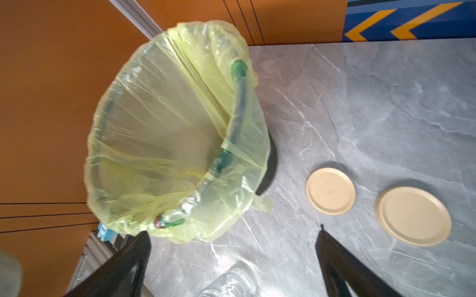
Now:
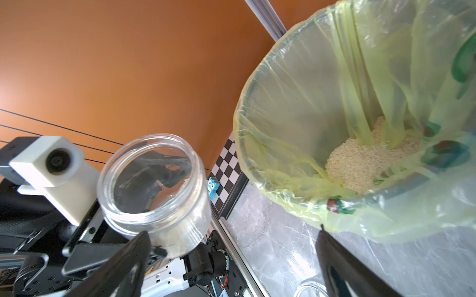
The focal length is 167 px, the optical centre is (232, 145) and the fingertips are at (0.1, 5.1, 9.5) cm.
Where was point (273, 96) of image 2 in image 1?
[137, 114]
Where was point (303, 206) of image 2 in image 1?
[137, 229]
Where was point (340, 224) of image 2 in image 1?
[186, 233]
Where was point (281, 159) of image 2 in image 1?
[158, 178]
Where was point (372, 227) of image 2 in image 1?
[202, 229]
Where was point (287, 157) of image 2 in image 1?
[165, 175]
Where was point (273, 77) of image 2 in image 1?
[131, 95]
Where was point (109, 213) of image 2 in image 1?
out of view
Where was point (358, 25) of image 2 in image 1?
[188, 51]
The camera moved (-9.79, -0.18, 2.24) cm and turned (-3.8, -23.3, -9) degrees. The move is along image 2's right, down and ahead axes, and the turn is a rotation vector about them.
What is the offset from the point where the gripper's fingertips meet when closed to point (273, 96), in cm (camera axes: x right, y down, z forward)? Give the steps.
Same point in image 1: (137, 114)
Lens distortion: small
With the camera's turn undone = (137, 114) rotated by (3.8, 23.3, 9) degrees = (218, 99)
Shift in x = 218 - 273 = -55 px
Pixels from centre = 218 - 232 = -14 px
Depth = (focal length · move right - pixels from centre · move ahead) / shift = (167 · (-9.79) - (-14) · 2.24) / (-55) = (-1634.93 - (-31.36)) / (-55) = -1603.57 / (-55) = 29.2 cm
Right of the camera ≈ 7.0 cm
Down from the camera ≈ -8.0 cm
From the fingertips = (right, down, depth) - fingertips = (7.0, -8.0, 29.2) - (0.1, 5.1, 9.5) = (6.9, -13.1, 19.7) cm
Would the fingertips close on that exact spot? no
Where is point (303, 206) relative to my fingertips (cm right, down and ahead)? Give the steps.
Same point in image 1: (137, 229)
Lens distortion: small
With the camera's turn undone = (137, 229) rotated by (3.8, 23.3, 9) degrees = (206, 197)
Shift in x = 206 - 303 = -97 px
Pixels from centre = 206 - 232 = -26 px
Depth = (focal length · move right - pixels from centre · move ahead) / shift = (167 · (-9.79) - (-26) · 2.24) / (-97) = (-1634.93 - (-58.24)) / (-97) = -1576.69 / (-97) = 16.3 cm
Right of the camera ≈ 6.8 cm
Down from the camera ≈ 5.5 cm
From the fingertips = (right, down, depth) - fingertips = (6.8, 5.5, 16.3) - (0.1, 5.1, 9.5) = (6.7, 0.4, 6.8) cm
Would the fingertips close on that exact spot? no
